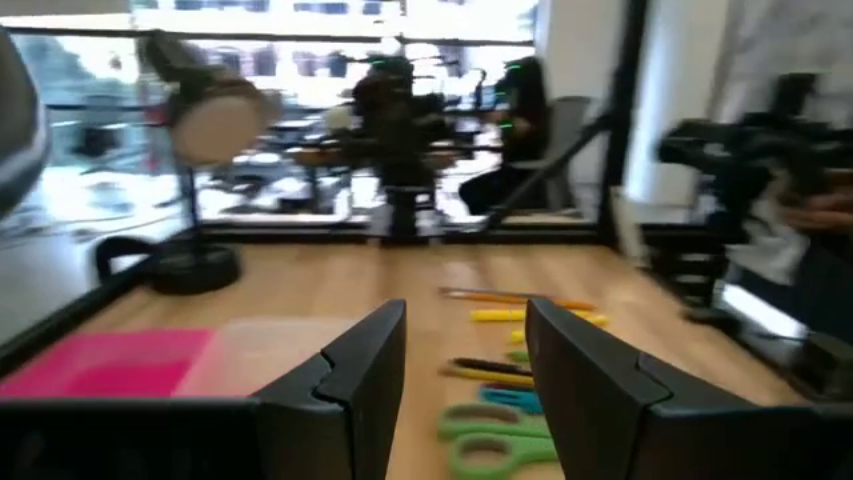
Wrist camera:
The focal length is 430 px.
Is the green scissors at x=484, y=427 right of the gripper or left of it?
That's right.
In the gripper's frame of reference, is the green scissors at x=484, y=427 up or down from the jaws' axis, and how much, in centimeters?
A correction of 19.0 centimeters down.
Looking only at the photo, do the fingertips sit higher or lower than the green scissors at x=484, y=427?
The fingertips are higher in the photo.
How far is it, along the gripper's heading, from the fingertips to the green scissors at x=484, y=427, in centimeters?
Close to 16.8 centimeters.
